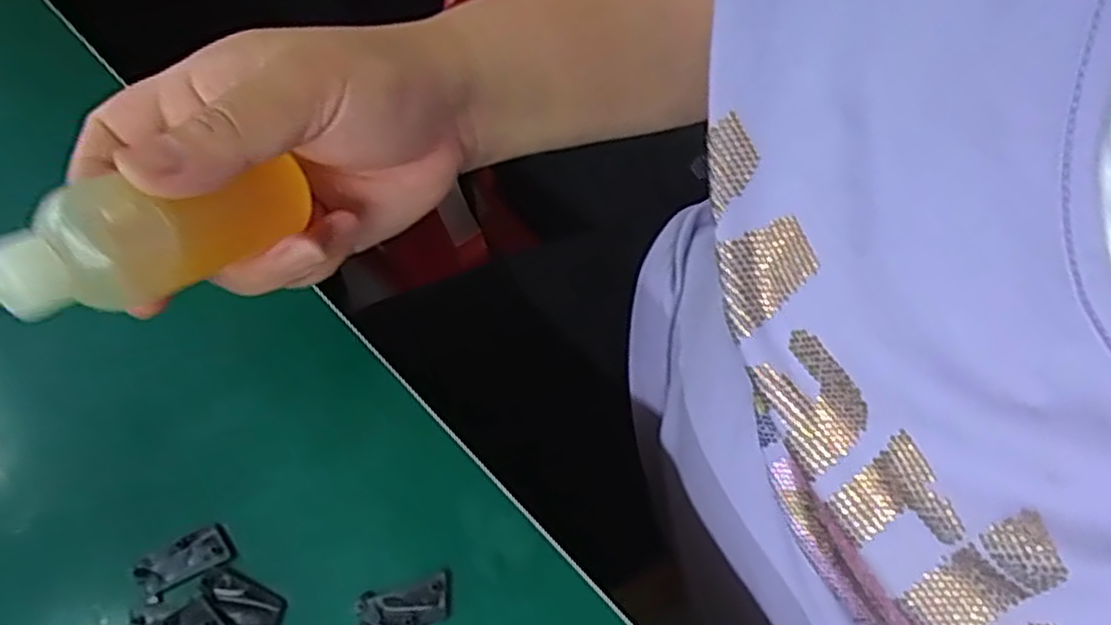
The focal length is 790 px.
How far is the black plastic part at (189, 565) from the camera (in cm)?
29.9
